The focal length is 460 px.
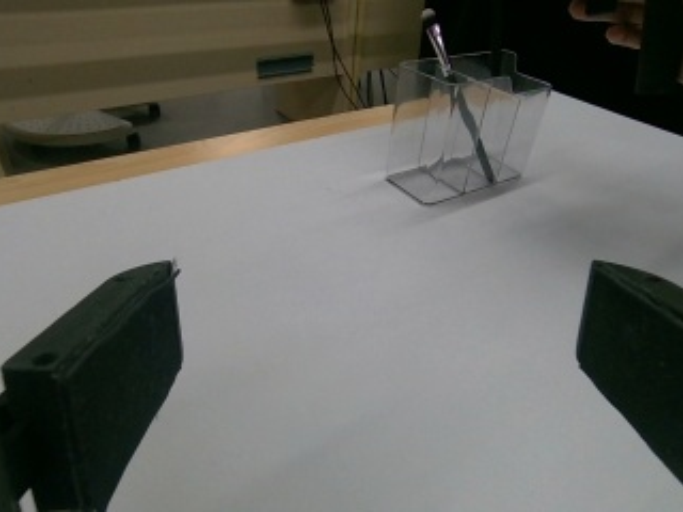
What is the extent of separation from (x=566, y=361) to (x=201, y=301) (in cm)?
21.4

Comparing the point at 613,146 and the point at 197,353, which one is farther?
the point at 613,146

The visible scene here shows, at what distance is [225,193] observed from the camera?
1.265ft

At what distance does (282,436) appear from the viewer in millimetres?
212

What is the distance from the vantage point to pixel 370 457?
0.678 feet

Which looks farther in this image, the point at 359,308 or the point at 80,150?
the point at 80,150

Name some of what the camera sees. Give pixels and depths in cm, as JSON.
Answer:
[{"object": "leaning brush", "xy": [455, 90], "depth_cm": 33.3}, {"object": "organiser", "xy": [506, 129], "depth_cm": 39.0}]

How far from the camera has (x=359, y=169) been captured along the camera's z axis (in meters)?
0.44

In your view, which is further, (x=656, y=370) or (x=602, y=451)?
(x=602, y=451)

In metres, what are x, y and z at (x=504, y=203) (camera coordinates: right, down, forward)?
(0.140, -0.045, 0.401)

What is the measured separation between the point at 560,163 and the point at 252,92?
7.285 ft

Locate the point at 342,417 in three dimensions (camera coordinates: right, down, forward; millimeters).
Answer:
(0, 77, 222)

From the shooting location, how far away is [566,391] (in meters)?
0.24

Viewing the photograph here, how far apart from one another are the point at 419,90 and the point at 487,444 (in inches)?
9.98

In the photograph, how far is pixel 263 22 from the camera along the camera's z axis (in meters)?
1.46

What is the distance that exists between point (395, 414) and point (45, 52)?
1.36m

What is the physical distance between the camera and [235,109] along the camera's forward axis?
2.24m

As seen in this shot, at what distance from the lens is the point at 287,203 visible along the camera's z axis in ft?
1.25
